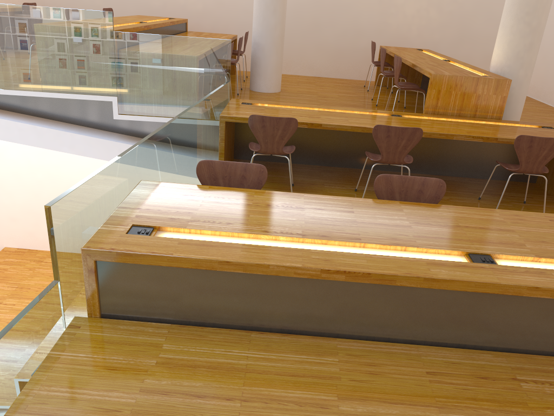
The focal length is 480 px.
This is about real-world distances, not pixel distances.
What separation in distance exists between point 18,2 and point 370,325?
8.48 m

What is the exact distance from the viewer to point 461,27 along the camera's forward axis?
305 inches

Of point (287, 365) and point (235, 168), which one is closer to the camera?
point (287, 365)

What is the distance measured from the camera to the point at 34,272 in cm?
898

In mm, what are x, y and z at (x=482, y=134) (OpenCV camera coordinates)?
(1735, -624, 4054)

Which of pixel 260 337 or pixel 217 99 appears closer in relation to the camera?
pixel 260 337

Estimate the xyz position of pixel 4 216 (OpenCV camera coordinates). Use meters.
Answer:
(-5.38, 0.17, 9.47)

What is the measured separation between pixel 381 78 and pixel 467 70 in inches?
105

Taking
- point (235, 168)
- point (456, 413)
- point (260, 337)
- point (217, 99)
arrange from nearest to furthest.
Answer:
point (456, 413) < point (260, 337) < point (235, 168) < point (217, 99)

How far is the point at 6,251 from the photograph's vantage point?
9603 millimetres

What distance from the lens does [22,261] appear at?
30.4ft

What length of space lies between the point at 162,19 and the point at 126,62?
8.64ft

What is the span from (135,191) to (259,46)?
4365 mm

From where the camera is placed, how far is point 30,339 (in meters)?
1.72

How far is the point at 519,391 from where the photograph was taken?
1.72m

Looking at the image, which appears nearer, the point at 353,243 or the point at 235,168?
the point at 353,243

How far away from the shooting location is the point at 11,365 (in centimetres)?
163

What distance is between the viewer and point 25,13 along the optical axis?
434 centimetres

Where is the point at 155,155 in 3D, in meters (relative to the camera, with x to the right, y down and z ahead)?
(-0.71, -0.31, 2.78)

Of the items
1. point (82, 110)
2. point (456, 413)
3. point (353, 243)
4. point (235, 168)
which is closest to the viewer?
point (456, 413)

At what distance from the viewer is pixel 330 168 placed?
485 cm

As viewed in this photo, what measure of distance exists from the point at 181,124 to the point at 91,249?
1.58 metres

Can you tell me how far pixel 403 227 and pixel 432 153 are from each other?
9.34ft
